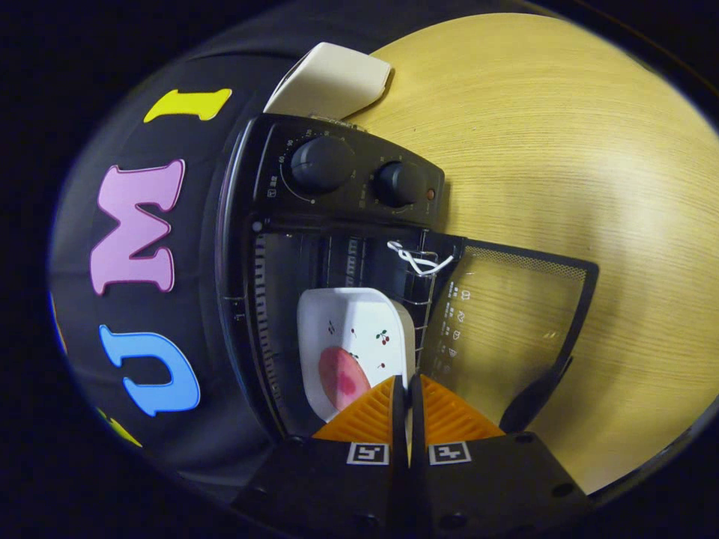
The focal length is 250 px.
Which one is deeper in the image, the desk at pixel (x=599, y=187) or point (x=472, y=102)?
(A) point (x=472, y=102) (B) the desk at pixel (x=599, y=187)
Answer: A
please estimate depth for point (x=256, y=152)
(A) 213 millimeters (B) 30 millimeters (C) 111 millimeters (D) 58 millimeters
Answer: C
Estimate the camera's range to point (x=416, y=301).
(A) 187 millimeters (B) 292 millimeters (C) 457 millimeters
Answer: A
Looking at this photo, what's the depth of point (x=510, y=171)?
(A) 93 millimeters (B) 167 millimeters
Answer: B
how far away is point (x=466, y=203) from the camera in this shot
(A) 206 millimeters (B) 342 millimeters
Answer: A
So how far away from us is point (x=612, y=278) in this picture?
(A) 58 millimeters (B) 103 millimeters
Answer: B
